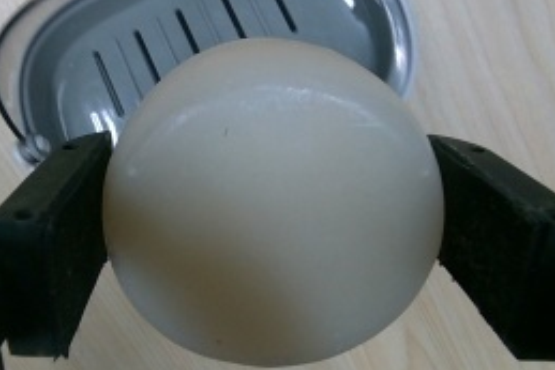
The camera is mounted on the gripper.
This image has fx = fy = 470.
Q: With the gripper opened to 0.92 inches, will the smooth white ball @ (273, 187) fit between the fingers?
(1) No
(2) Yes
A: (1) No
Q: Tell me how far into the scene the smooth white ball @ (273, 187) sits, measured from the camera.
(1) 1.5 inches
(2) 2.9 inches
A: (2) 2.9 inches
